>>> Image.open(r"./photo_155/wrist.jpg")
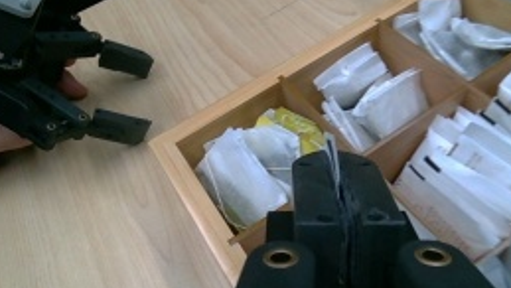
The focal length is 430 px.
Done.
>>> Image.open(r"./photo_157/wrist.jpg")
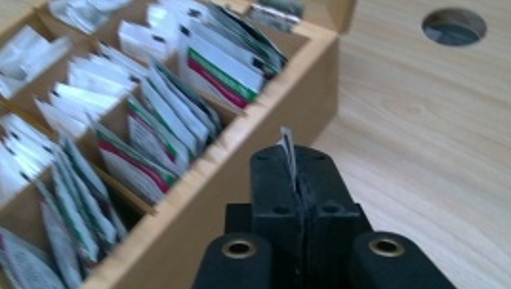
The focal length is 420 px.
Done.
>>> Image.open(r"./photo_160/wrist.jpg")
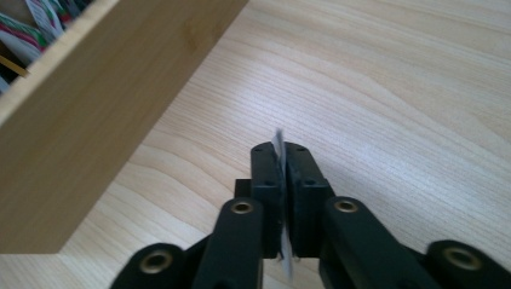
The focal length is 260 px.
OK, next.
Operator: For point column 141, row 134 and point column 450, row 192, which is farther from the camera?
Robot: point column 141, row 134
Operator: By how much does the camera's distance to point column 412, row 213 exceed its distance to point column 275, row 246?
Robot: 5.8 centimeters
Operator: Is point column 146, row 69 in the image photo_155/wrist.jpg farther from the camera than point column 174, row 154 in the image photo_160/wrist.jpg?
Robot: yes
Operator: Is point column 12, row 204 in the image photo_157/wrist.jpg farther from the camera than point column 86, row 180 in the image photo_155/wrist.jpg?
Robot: no
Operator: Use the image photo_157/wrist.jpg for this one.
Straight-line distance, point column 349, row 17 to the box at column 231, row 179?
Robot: 12.1 centimeters
